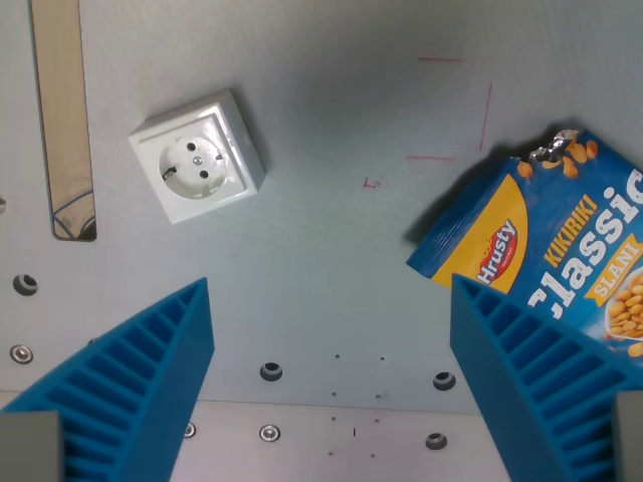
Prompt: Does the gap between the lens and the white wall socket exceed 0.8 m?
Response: no

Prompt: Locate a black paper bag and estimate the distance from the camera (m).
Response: I don't see a black paper bag.

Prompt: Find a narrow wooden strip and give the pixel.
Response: column 63, row 110

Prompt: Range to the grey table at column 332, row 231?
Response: 0.452 m

